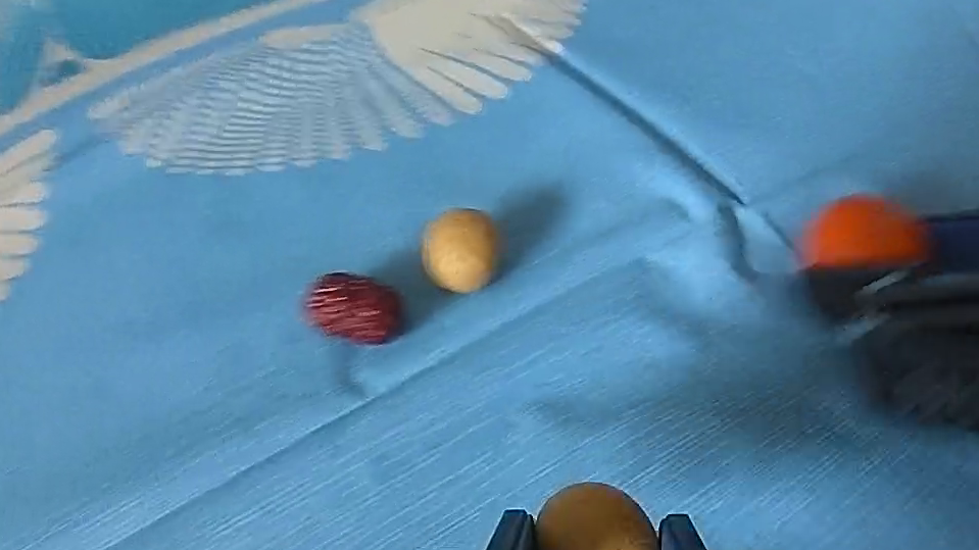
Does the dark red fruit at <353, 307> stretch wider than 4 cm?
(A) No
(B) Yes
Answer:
A
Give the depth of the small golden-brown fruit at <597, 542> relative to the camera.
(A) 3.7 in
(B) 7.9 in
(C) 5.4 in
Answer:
C
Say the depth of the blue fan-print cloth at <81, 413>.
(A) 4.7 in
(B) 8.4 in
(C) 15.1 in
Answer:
B
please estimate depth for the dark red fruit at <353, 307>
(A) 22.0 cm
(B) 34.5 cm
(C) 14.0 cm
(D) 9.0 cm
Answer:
A
